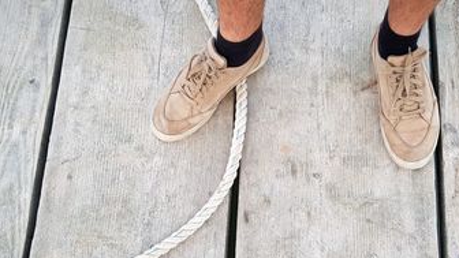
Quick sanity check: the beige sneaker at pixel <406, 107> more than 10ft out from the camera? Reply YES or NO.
NO

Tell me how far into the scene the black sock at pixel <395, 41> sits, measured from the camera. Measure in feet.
5.7ft

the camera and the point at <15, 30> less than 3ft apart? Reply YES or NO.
NO

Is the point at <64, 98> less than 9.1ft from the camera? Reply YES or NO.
YES

